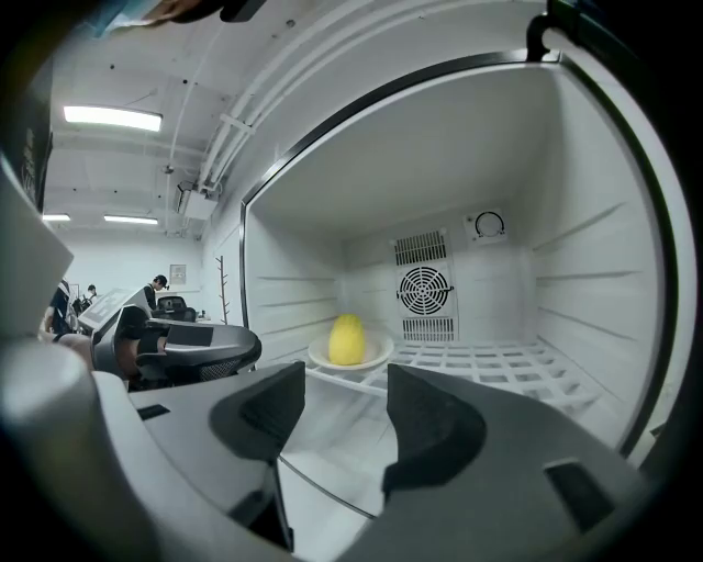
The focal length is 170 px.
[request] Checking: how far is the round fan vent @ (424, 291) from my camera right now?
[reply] Around 257 mm.
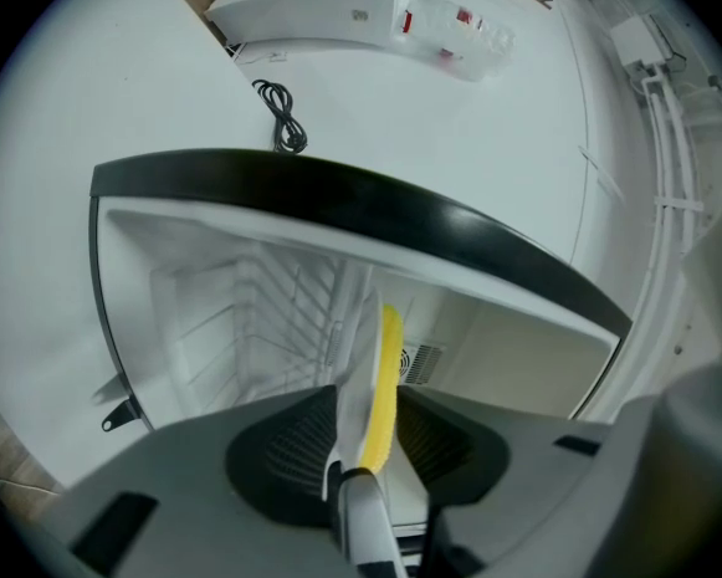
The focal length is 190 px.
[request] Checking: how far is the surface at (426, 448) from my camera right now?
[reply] Around 67 mm.
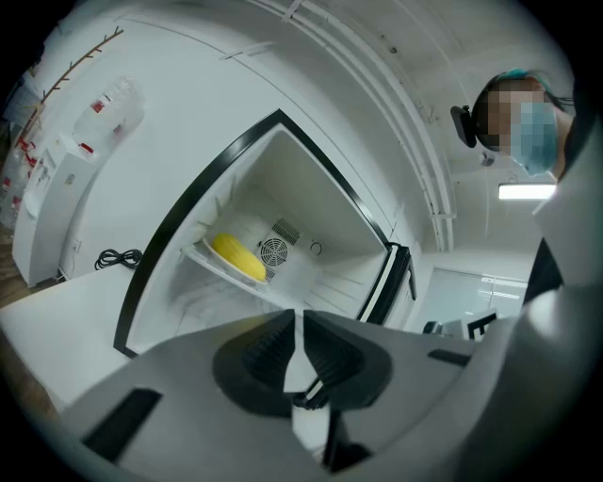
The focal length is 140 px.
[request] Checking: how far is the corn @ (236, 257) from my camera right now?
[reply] Around 244 mm.
